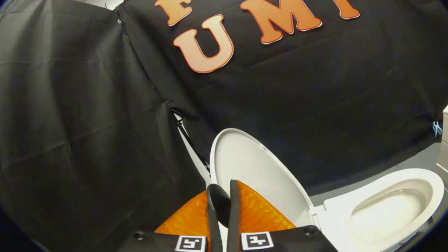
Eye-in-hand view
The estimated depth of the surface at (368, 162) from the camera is 80 centimeters.
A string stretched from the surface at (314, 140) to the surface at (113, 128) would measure 98 centimeters.
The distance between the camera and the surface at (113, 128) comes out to 67 centimeters.
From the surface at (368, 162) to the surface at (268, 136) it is 70 centimeters.
